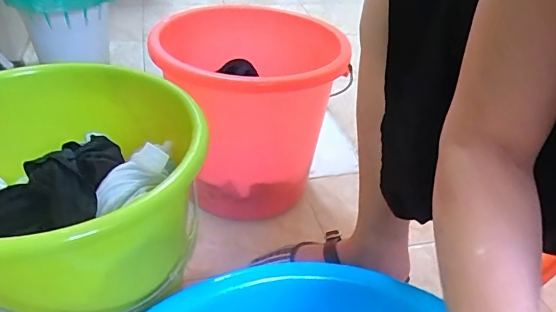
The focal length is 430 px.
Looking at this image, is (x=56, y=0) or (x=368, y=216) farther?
(x=56, y=0)

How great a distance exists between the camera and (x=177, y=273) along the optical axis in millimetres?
490

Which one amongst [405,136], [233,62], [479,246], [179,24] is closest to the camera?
[479,246]

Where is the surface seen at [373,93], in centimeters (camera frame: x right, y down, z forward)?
(11.1, -7.3, 50.3)

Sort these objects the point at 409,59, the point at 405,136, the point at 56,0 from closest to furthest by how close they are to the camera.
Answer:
the point at 409,59, the point at 405,136, the point at 56,0

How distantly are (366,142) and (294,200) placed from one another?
259 mm

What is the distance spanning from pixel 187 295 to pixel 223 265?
28.0cm

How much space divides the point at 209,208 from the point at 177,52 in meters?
0.286

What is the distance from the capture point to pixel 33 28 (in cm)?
101.7

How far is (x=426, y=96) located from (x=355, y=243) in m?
0.288

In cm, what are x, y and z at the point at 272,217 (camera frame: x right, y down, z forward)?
(-0.9, 11.2, 77.8)

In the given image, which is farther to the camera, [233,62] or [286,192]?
[233,62]

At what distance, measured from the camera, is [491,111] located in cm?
30.7

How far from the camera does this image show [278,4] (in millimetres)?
1733

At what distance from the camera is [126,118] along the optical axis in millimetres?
541

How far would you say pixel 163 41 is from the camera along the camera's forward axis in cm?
72.9

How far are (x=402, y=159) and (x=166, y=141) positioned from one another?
29.1 cm

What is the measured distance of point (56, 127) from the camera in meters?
0.537

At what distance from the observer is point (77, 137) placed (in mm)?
554

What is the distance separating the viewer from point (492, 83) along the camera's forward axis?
300 mm

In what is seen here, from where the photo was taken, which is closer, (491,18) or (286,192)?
(491,18)

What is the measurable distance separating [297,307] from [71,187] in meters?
0.283

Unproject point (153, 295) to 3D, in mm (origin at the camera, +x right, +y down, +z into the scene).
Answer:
(-139, 156, 480)
